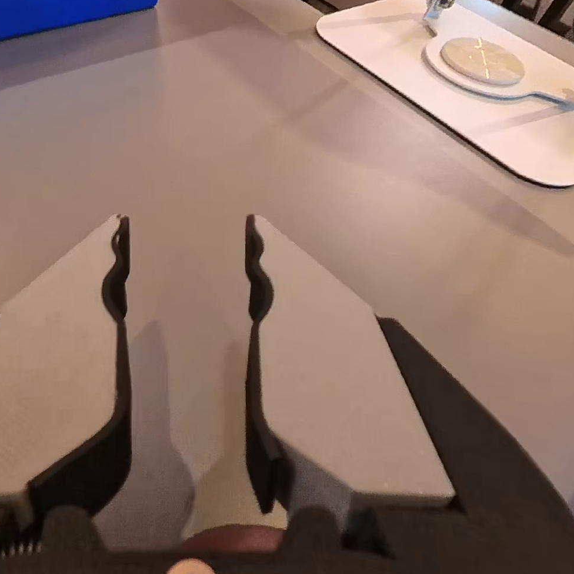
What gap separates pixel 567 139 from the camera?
365mm

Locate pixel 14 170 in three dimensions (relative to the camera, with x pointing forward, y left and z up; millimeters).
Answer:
(228, 147, 63)

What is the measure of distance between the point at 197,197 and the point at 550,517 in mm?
214

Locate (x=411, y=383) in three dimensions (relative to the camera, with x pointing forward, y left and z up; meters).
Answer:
(0.086, -0.019, -0.016)

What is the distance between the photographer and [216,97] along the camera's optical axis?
30.7 cm

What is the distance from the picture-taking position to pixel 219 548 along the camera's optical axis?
160mm

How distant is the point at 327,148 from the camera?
304 mm

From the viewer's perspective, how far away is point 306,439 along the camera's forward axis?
7.3 cm

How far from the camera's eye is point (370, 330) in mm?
96

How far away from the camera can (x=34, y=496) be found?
5.9 cm

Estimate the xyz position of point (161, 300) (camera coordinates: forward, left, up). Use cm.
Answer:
(21.0, 5.9, -0.6)

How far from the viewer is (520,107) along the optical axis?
37.8 centimetres

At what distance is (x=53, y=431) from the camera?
6.6cm

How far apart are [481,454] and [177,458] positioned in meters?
0.126
